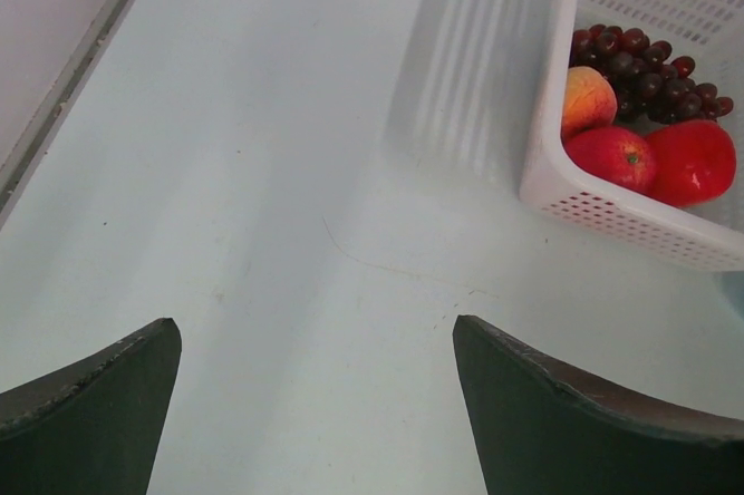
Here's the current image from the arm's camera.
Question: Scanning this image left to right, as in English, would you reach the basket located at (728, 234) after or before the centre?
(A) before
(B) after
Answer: B

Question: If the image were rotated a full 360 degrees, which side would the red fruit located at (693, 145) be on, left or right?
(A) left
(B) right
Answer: B

